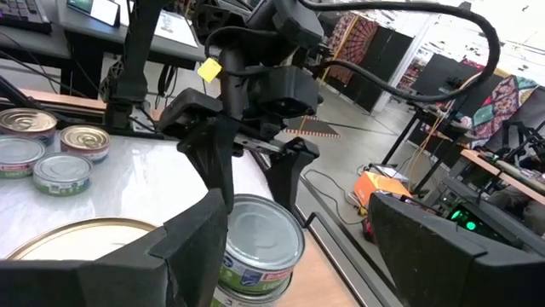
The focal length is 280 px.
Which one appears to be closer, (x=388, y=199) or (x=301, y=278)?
(x=388, y=199)

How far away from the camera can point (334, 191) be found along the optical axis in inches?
109.01

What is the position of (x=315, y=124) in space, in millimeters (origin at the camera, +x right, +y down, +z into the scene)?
(626, -484, 4320)

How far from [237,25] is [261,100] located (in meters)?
0.104

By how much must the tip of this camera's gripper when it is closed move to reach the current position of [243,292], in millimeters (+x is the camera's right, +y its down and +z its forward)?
(-36, 87, 103)

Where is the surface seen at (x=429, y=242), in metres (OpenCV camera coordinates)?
(0.039, 0.022, 0.069)

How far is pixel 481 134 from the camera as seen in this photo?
3.786 meters

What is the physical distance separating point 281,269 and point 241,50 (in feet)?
0.758

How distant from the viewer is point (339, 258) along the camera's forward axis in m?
0.388

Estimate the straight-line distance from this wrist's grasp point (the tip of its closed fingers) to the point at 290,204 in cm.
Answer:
19.0

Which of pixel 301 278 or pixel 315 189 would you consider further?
pixel 315 189

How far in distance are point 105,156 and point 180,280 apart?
627mm

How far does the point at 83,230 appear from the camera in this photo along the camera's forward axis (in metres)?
0.148

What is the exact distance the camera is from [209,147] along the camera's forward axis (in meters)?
0.245

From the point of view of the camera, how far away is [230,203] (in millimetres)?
234

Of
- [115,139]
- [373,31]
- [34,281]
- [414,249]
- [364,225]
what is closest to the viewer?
[34,281]

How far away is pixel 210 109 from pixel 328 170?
2.984m

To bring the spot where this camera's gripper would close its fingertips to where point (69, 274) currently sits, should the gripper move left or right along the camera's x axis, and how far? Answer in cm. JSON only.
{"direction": "left", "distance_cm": 3.8}

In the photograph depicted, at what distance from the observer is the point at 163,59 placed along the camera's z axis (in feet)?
3.356

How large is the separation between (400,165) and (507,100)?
172.4cm

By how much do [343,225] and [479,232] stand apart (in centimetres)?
111.2

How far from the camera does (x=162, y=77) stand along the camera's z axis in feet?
4.795

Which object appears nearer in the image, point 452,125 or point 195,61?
point 195,61

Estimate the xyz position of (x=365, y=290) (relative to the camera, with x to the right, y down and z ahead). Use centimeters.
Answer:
(11.9, 17.7, 36.1)

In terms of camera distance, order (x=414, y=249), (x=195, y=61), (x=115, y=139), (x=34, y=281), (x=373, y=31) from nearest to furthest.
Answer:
1. (x=34, y=281)
2. (x=414, y=249)
3. (x=115, y=139)
4. (x=195, y=61)
5. (x=373, y=31)

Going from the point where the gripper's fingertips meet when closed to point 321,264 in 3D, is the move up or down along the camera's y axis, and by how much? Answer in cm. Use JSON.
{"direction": "down", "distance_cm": 12.7}

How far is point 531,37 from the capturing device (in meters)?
4.258
